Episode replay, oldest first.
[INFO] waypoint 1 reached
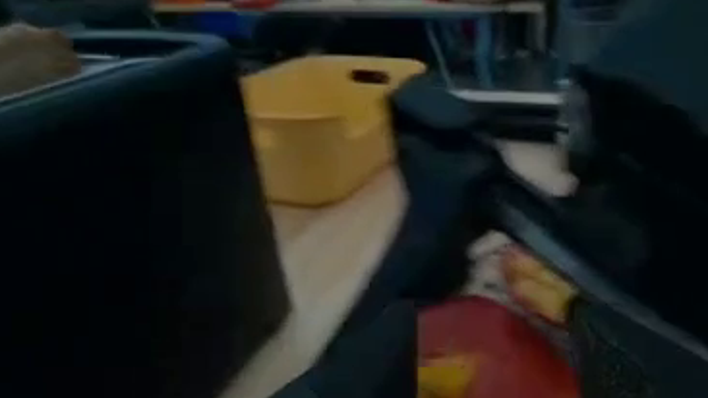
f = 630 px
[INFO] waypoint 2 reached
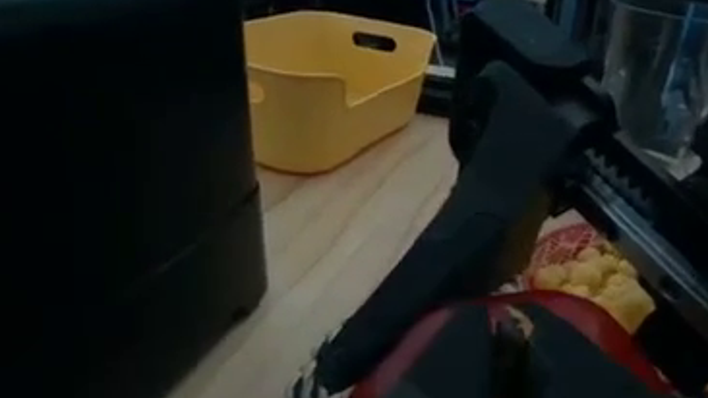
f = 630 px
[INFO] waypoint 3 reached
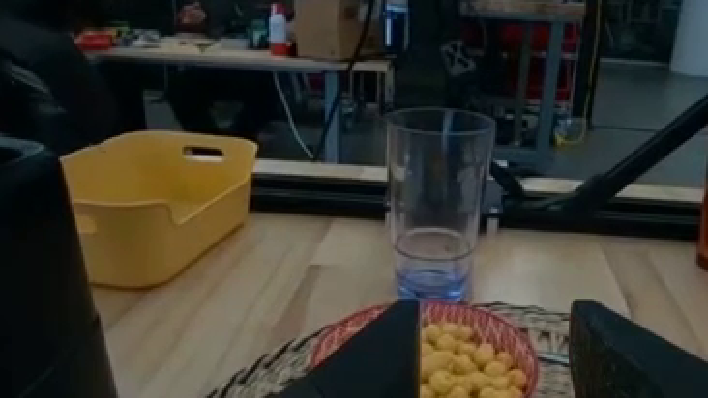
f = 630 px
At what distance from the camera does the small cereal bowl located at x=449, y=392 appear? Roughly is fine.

In camera coordinates, the small cereal bowl located at x=449, y=392 has a depth of 30 centimetres.

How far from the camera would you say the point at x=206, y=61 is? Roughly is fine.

The z-distance from the camera to the point at x=206, y=61 is 272 centimetres.

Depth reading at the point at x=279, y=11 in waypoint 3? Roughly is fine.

Along the camera's viewing axis, the point at x=279, y=11 in waypoint 3 is 270 centimetres out.

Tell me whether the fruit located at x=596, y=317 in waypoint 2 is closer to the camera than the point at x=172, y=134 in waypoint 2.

yes

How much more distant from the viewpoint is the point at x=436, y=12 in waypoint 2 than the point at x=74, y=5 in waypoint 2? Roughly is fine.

The range offset of the point at x=436, y=12 in waypoint 2 beyond the point at x=74, y=5 in waypoint 2 is 275 centimetres.

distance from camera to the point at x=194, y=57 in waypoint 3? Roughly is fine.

The camera sees the point at x=194, y=57 in waypoint 3 at a depth of 273 centimetres.

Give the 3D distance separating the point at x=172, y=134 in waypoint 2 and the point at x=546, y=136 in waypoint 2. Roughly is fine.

The 3D distance between the point at x=172, y=134 in waypoint 2 and the point at x=546, y=136 in waypoint 2 comes to 16 centimetres.

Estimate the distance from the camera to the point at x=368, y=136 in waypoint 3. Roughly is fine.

The distance from the camera to the point at x=368, y=136 in waypoint 3 is 339 centimetres.

